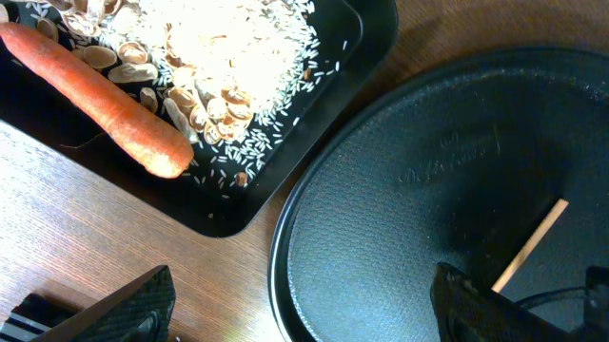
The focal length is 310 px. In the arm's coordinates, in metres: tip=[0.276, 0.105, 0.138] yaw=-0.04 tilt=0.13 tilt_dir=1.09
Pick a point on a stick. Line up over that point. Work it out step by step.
Stick: at (561, 204)
Where the gripper would land: (294, 158)
Offset right in the image ≈ 0.231 m
Offset up in the image ≈ -0.049 m
Image right, in the arm's axes = (cos(yaw), sin(yaw)) = (cos(-0.04), sin(-0.04)) = (0.999, -0.040)
Image up, in the arm's axes = (-sin(yaw), cos(yaw)) = (0.040, 0.999)
Move = offset right × image right + offset up × image up = 0.231 × (0.999, -0.040) + (-0.049) × (0.040, 0.999) = (0.229, -0.058) m
Target = tip + move = (0.276, 0.105) + (0.229, -0.058) = (0.505, 0.047) m
Distance to move = √(0.229² + (-0.058)²) = 0.236 m
Lined up already (within 0.02 m)? 0.236 ≥ 0.02, so no
